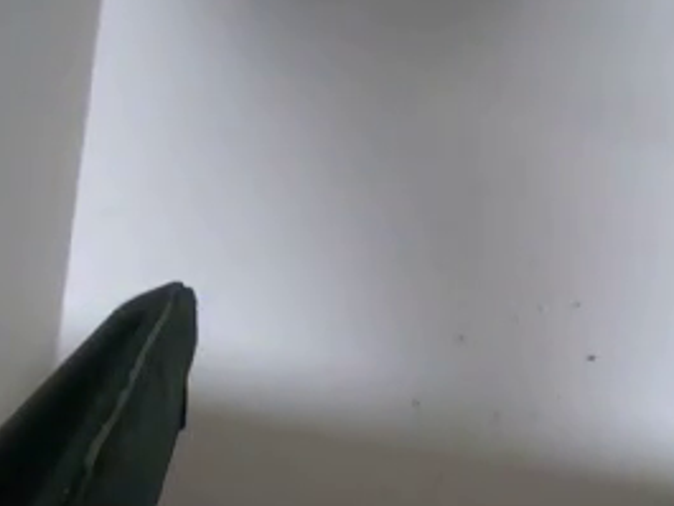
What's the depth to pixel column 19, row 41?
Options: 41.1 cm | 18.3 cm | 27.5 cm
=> 27.5 cm
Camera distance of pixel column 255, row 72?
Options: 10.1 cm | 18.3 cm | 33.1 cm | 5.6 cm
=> 33.1 cm
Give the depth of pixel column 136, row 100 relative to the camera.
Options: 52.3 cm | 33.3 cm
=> 33.3 cm
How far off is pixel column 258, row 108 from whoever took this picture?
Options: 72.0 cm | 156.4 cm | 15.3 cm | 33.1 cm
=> 33.1 cm
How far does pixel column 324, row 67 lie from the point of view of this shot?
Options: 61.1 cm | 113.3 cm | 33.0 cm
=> 33.0 cm
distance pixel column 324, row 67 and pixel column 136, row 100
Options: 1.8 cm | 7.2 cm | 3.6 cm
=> 7.2 cm
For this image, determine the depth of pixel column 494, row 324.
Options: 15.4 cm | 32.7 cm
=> 32.7 cm
